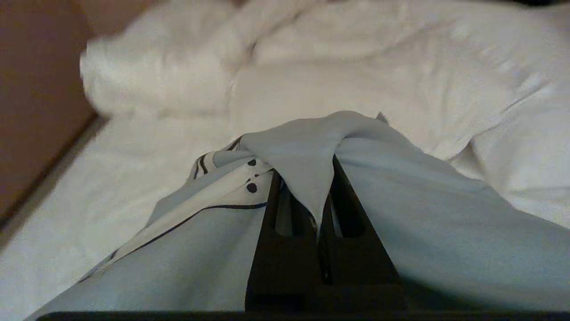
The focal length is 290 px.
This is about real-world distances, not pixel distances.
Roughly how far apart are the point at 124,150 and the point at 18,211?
3.340 ft

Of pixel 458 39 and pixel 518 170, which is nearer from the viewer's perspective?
pixel 518 170

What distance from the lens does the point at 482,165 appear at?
67.9 cm

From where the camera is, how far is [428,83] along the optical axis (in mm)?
724

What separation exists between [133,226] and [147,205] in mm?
60

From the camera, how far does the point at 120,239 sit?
1.996 feet

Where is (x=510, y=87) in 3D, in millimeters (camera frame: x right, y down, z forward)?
(546, -181, 697)

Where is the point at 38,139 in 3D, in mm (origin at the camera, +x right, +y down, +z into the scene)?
(-1297, -116, 1487)

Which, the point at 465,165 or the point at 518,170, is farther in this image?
the point at 465,165

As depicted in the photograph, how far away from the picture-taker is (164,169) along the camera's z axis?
77.4cm

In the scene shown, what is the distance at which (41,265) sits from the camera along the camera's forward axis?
56.7 cm

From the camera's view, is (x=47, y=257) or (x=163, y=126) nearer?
(x=47, y=257)

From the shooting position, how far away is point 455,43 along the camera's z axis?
85.6cm

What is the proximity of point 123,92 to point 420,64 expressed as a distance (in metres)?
0.819

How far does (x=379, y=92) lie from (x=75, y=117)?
1832mm

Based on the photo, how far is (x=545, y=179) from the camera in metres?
0.610

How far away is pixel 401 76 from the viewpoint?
0.748 metres
